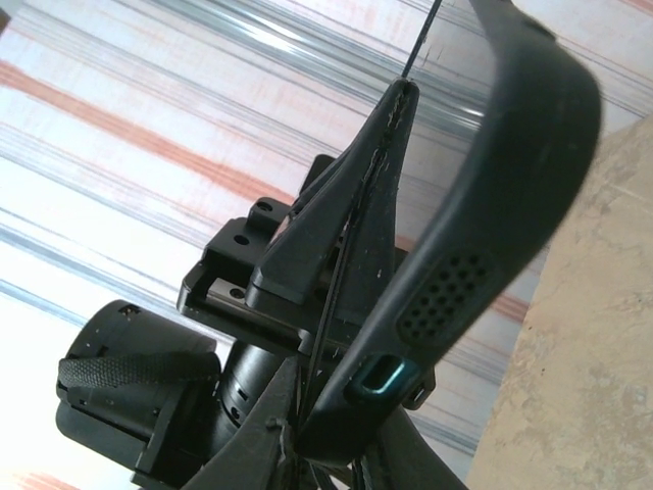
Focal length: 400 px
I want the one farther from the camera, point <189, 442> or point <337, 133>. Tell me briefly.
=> Farther: point <337, 133>
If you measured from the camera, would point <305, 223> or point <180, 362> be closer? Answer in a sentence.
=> It looks like point <305, 223> is nearer.
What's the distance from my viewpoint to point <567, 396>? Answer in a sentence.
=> The camera is 44 cm from point <567, 396>.
